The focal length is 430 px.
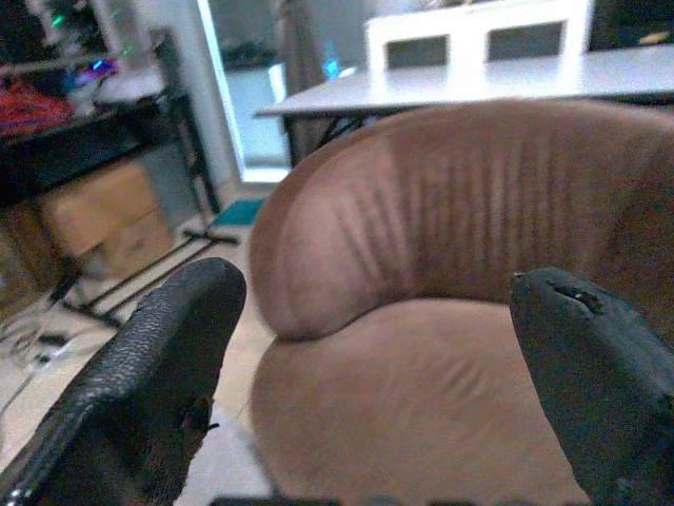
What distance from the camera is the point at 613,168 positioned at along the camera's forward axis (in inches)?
28.26

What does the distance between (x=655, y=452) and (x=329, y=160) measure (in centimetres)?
82.3

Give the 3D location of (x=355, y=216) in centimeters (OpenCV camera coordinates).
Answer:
(2.6, -6.7, 84.0)

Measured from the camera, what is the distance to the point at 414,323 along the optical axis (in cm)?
83.0

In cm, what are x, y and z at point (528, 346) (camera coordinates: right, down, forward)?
(4.1, 2.1, 9.4)

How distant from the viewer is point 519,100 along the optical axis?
84.8cm

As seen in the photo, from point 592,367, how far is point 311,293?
2.423 feet

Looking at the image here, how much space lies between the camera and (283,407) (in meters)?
0.698

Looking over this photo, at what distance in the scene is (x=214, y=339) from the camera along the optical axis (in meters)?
0.083

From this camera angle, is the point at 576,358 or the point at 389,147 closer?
the point at 576,358

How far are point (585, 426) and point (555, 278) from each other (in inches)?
1.02

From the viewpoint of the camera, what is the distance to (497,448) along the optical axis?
0.563 metres

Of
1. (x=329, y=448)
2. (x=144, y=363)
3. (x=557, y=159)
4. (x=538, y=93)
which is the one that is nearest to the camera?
(x=144, y=363)

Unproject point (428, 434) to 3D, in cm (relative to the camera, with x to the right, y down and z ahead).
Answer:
(11.8, 25.3, 59.1)

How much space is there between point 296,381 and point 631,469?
27.98 inches

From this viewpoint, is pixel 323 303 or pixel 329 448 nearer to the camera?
pixel 329 448

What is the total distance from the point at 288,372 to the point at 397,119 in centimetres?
55.4

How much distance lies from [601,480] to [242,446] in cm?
70.2

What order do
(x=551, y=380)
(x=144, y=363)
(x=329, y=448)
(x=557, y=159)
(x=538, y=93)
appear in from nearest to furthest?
1. (x=144, y=363)
2. (x=551, y=380)
3. (x=329, y=448)
4. (x=557, y=159)
5. (x=538, y=93)

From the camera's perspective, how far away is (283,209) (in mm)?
799

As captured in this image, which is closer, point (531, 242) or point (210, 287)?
point (210, 287)

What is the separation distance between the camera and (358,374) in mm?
714

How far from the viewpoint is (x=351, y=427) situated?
62.4 centimetres
